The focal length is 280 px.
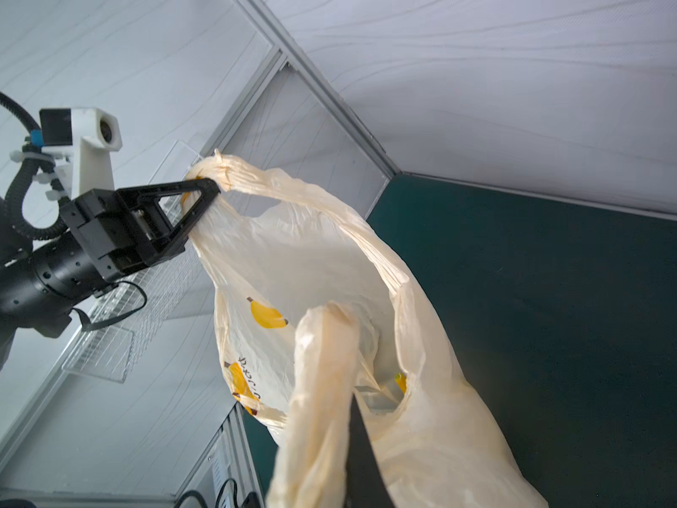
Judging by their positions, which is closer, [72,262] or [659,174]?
[72,262]

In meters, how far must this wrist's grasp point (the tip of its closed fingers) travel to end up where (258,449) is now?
0.686

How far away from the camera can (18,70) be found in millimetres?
411

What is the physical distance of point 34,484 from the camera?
60.0 cm

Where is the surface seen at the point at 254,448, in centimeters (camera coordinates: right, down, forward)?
(-19.2, 41.6, 66.0)

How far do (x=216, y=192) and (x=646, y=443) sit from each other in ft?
1.602

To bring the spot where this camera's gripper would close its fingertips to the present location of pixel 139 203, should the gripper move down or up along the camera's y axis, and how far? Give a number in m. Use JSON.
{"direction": "up", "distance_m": 0.089}

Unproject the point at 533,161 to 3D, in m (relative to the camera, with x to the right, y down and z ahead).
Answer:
(0.297, -0.133, 0.433)

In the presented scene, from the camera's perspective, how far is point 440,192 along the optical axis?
0.636 metres

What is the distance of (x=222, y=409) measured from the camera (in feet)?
2.500

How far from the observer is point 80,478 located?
0.641 metres

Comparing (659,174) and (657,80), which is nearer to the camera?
(657,80)

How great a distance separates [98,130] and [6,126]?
1.207ft

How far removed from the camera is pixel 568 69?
291 mm

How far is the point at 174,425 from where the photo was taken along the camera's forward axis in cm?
71.0

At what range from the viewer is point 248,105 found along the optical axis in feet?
1.838

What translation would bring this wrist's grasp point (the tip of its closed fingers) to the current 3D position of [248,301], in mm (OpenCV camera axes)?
(-85, -5, 180)

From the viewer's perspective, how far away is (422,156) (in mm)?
624

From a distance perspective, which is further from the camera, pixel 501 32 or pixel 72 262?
pixel 501 32

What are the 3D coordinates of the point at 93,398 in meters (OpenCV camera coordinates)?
(-0.519, 0.286, 0.605)

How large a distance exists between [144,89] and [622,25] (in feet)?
2.094

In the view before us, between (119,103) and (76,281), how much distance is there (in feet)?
1.247

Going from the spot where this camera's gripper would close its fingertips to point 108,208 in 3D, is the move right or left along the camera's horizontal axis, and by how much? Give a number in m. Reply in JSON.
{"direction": "left", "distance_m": 0.183}

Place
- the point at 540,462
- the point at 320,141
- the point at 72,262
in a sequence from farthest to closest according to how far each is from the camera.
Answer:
the point at 320,141 > the point at 540,462 > the point at 72,262

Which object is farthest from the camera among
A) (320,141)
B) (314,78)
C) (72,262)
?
(320,141)

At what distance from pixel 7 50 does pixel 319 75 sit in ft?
1.600

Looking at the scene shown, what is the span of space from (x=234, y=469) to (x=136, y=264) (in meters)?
0.635
